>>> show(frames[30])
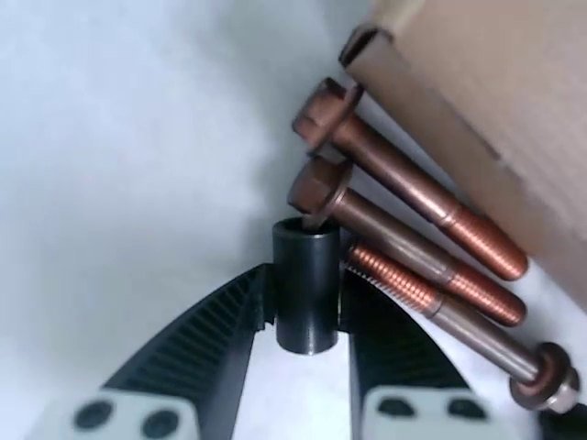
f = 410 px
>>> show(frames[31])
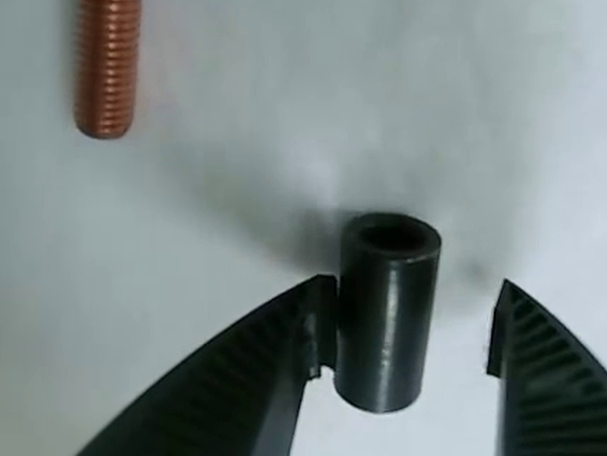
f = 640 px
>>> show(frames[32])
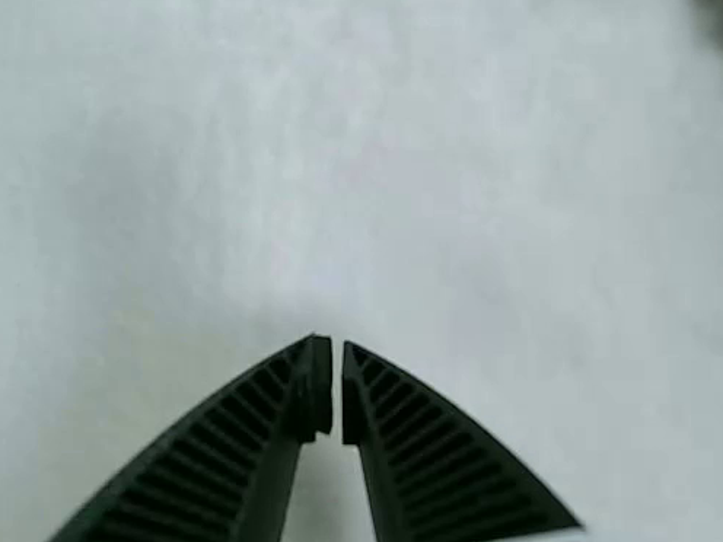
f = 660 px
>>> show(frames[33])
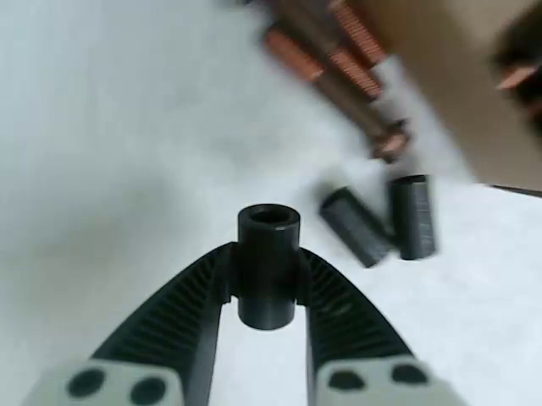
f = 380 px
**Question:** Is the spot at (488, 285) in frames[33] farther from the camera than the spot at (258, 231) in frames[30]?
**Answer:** yes

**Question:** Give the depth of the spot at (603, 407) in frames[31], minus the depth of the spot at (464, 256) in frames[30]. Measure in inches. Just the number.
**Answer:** -1.0

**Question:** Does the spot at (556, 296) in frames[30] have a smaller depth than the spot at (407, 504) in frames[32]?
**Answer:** no

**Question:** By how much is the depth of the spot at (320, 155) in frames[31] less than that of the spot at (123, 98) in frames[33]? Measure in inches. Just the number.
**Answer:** 1.9

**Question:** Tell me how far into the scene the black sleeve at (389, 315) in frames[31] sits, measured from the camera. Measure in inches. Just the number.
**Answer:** 4.4

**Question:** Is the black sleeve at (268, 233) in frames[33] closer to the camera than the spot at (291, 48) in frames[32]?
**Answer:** yes

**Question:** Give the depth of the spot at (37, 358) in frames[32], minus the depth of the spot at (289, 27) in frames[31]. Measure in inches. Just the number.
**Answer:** 2.7

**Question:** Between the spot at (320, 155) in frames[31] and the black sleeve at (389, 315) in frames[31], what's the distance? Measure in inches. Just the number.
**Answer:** 1.2

